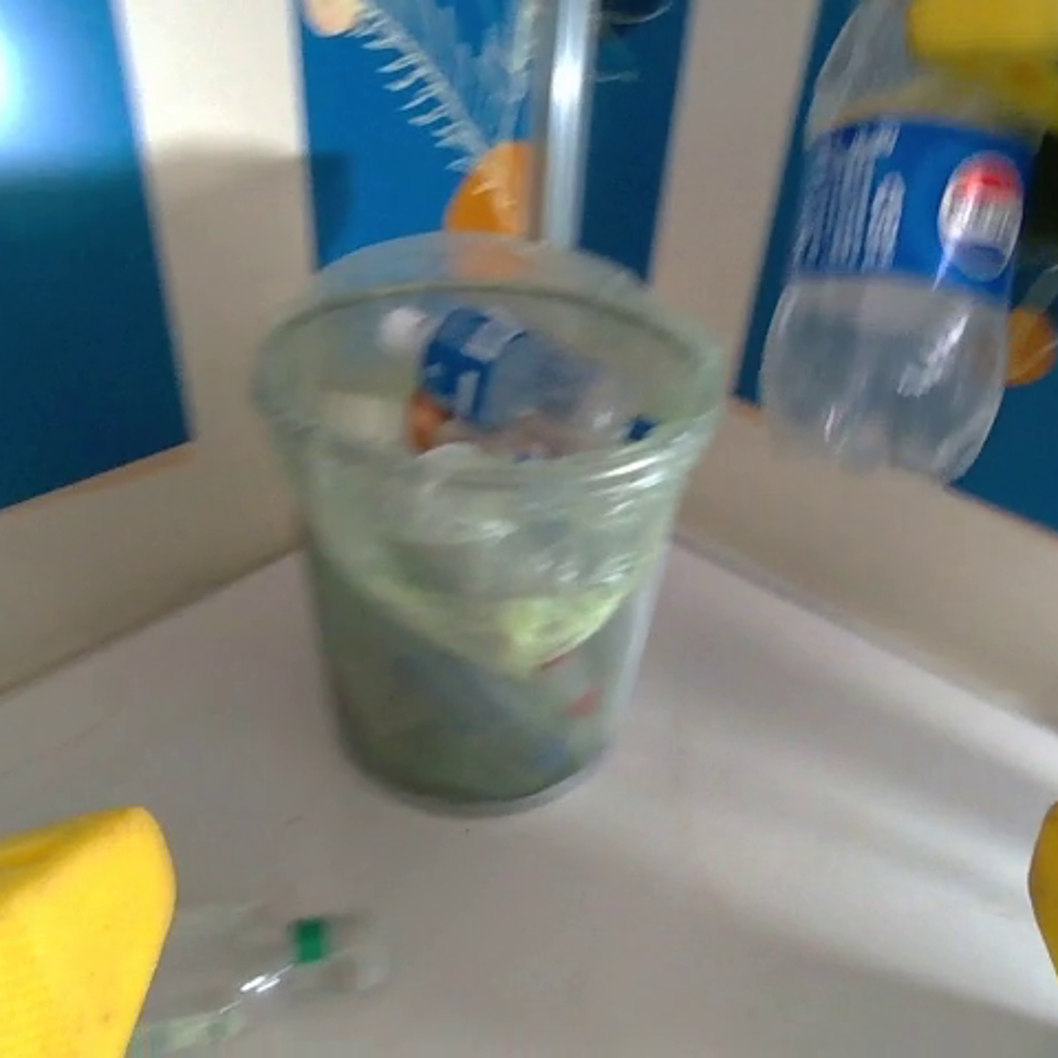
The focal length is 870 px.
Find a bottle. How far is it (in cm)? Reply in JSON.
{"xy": [884, 347], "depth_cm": 21.7}
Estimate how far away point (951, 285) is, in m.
0.215
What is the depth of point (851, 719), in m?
0.684
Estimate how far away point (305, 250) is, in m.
0.689
